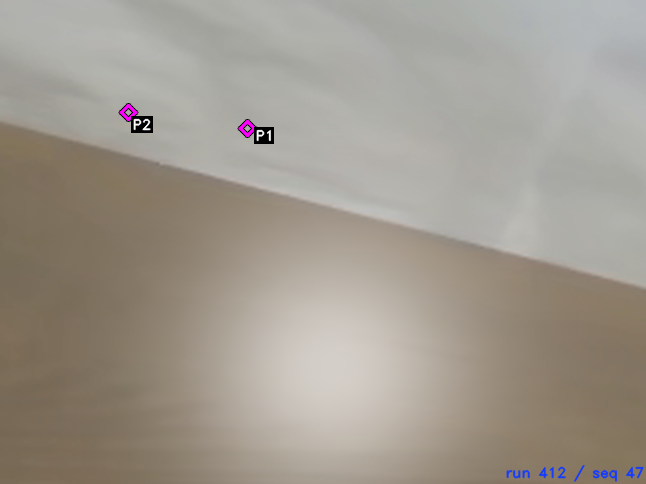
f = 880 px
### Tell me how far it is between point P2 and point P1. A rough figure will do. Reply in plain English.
The distance from point P2 to point P1 is 8 centimeters.

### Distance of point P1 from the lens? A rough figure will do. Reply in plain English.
The photo places point P1 at a depth of 62 centimeters.

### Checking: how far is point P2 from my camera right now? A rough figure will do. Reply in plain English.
In this image, the depth of point P2 is roughly 61 centimeters.

